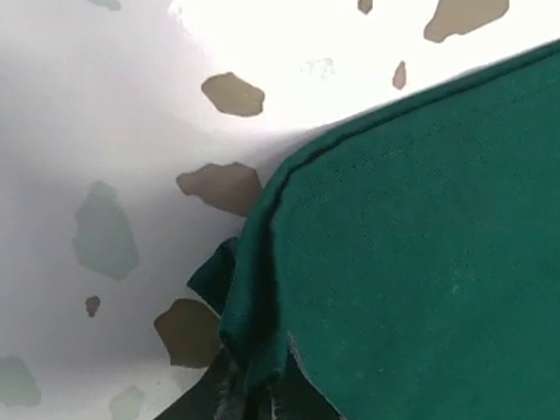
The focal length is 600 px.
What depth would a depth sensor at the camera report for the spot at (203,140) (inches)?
approx. 5.0 in
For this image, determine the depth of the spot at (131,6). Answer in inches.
approx. 4.5 in
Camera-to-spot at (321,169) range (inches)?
approx. 5.4 in
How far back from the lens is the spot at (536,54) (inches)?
approx. 5.8 in
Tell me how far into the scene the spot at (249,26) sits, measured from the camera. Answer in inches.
approx. 4.8 in
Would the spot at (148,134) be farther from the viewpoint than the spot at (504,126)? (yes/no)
no
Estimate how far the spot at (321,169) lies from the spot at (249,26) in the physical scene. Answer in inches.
approx. 1.4 in
